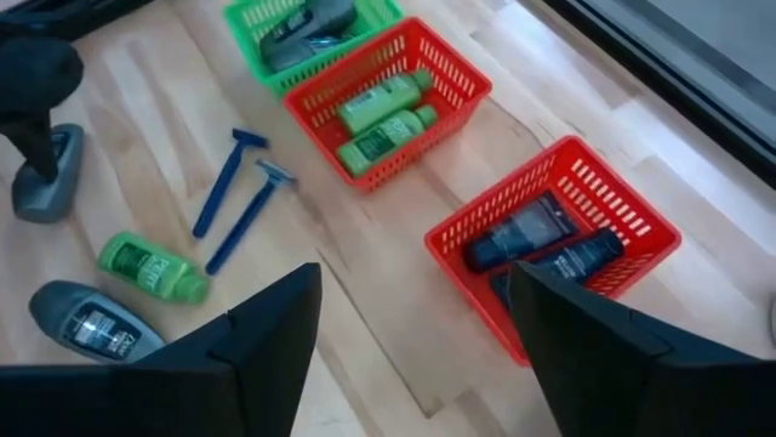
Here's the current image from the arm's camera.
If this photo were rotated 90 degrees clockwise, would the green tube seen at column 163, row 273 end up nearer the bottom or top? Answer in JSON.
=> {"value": "top"}
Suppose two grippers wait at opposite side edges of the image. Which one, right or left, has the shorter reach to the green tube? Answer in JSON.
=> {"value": "left"}
